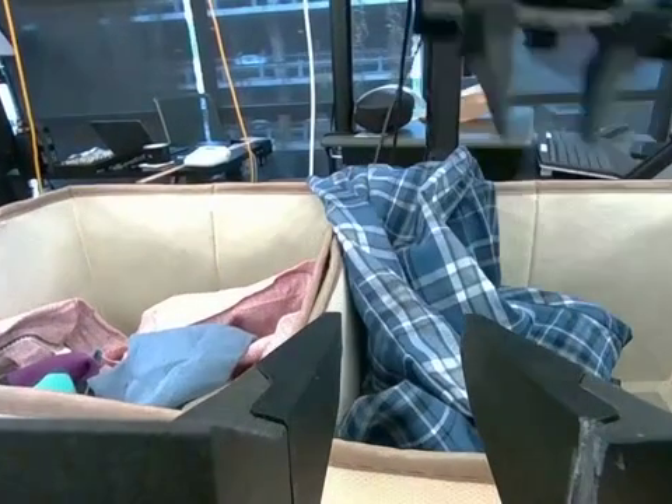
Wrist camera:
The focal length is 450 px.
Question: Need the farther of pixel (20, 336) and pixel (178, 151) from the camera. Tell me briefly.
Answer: My answer is pixel (178, 151).

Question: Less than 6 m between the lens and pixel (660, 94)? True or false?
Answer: True

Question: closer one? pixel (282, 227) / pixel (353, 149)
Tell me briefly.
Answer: Going with pixel (282, 227).

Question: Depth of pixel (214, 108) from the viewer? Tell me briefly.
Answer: Its depth is about 3.104 m.

